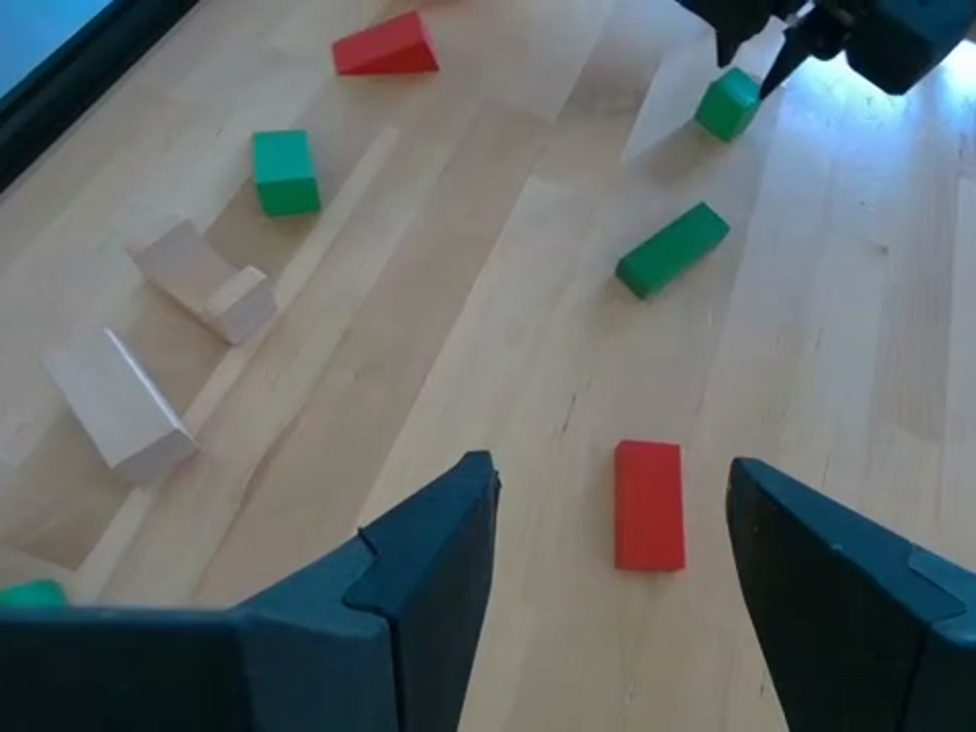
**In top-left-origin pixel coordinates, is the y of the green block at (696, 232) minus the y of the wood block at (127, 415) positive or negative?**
negative

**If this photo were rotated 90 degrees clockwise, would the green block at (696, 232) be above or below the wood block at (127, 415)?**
below

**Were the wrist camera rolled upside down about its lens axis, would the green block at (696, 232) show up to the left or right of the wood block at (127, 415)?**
left

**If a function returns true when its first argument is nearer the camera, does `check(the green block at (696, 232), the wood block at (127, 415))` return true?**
no

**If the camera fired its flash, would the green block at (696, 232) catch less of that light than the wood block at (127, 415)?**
yes

